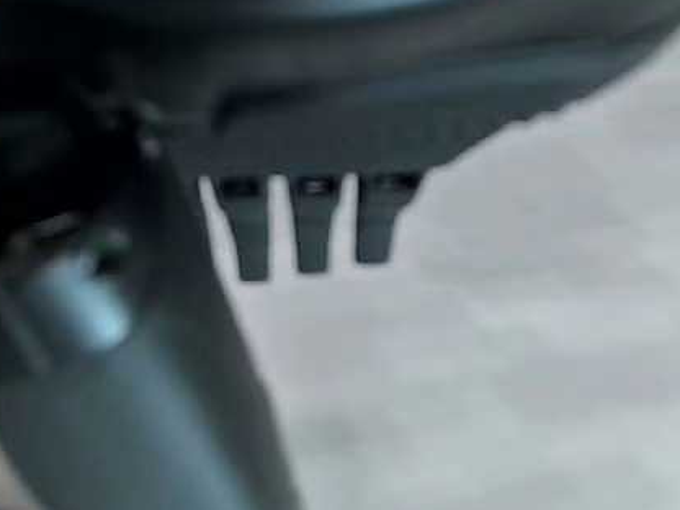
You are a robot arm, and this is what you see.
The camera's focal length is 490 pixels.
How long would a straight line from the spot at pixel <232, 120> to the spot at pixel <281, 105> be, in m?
0.007 meters.
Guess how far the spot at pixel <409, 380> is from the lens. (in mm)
646 millimeters.
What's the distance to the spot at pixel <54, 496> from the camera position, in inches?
2.5 inches.
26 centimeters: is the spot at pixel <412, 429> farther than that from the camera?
Yes.
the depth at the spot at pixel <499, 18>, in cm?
5.7 centimeters.
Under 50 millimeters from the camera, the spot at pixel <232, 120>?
No.
